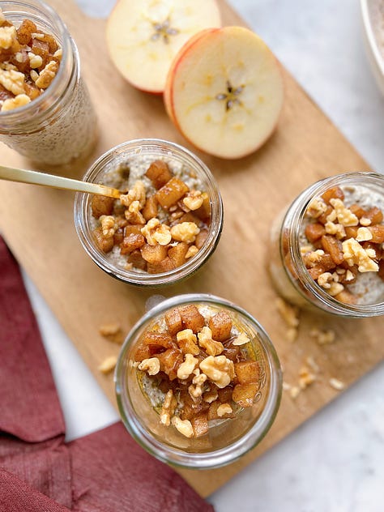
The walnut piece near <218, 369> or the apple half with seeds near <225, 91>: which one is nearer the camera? The walnut piece.
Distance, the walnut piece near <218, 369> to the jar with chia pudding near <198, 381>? 1.1 centimetres.
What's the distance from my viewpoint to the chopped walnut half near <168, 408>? 39.5 centimetres.
